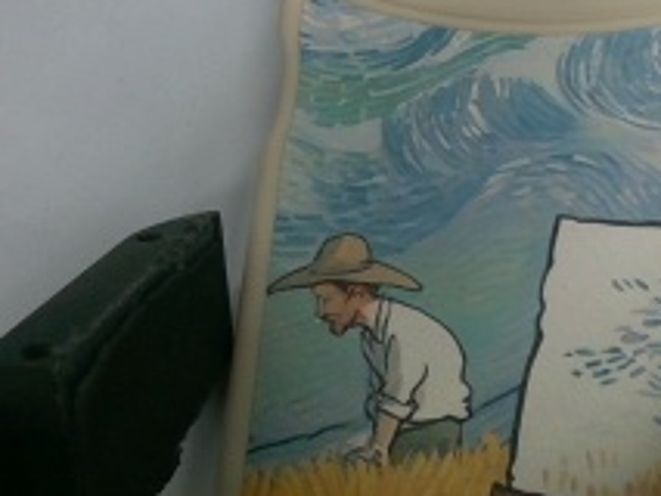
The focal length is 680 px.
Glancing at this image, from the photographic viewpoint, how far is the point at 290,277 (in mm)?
88

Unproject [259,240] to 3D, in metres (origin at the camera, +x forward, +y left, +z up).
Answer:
(0.091, 0.009, 0.001)

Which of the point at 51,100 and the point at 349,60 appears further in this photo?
the point at 51,100

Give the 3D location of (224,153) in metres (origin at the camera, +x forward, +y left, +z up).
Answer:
(0.121, 0.017, 0.016)

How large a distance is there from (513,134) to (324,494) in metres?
0.05

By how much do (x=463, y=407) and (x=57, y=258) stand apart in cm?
7.6

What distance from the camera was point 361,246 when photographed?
0.285ft

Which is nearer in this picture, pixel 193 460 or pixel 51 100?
pixel 193 460

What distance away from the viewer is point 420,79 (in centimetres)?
9.1

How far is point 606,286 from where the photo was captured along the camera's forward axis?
0.08 metres

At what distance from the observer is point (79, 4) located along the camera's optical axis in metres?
0.13

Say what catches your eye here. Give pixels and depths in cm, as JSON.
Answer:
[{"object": "case", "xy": [532, 141], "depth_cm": 8.5}]

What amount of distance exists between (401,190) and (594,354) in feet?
0.10

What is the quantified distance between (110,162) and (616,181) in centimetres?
8.6

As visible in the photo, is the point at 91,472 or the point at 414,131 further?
the point at 414,131

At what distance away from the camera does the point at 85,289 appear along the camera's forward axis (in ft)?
0.26

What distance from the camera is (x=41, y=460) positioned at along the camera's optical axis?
6.8cm

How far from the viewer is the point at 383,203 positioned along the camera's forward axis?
88 millimetres
